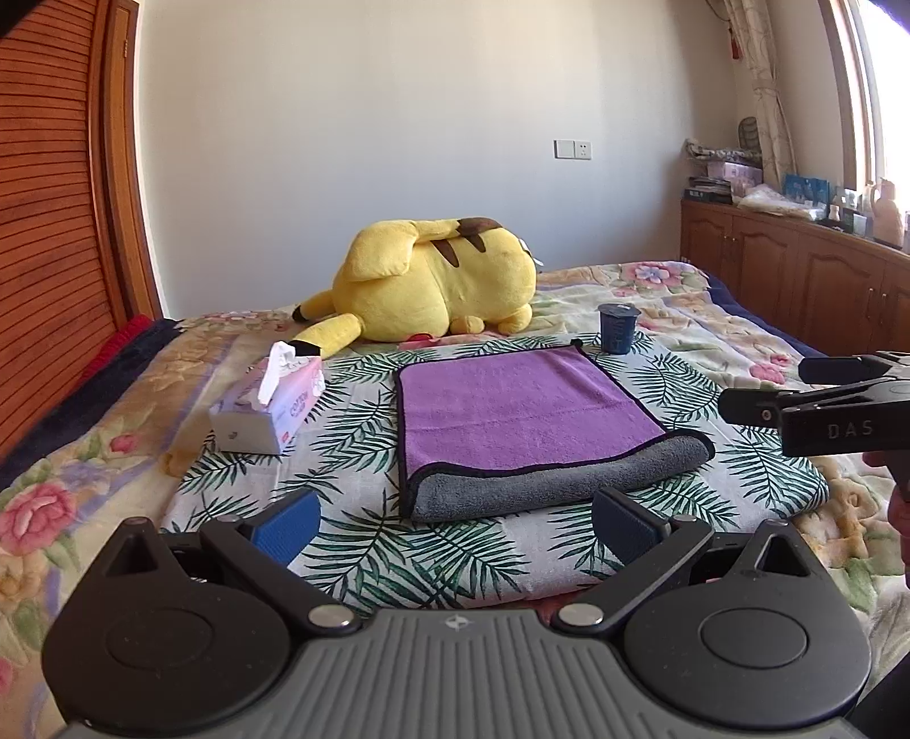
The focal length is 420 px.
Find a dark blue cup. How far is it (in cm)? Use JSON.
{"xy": [616, 328], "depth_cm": 58.4}
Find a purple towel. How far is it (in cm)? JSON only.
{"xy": [524, 407], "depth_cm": 47.1}
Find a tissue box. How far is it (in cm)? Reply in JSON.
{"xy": [271, 411], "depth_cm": 39.5}
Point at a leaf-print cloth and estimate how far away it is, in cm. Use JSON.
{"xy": [353, 437], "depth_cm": 44.0}
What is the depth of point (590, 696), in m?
0.04
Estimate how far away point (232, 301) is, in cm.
160.5
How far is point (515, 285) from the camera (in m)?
0.73
